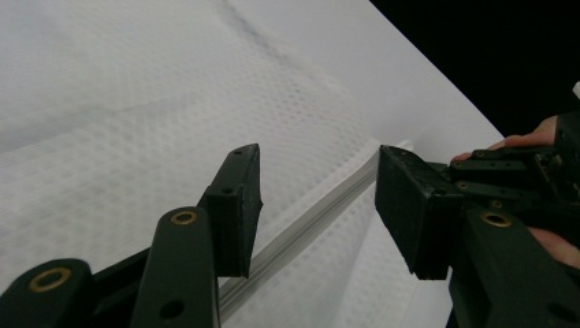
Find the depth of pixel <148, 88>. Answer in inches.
6.9 inches
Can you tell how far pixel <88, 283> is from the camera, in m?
0.055 metres
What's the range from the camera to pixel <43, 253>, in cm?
11.4 centimetres
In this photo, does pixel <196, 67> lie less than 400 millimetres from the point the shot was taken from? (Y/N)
Y
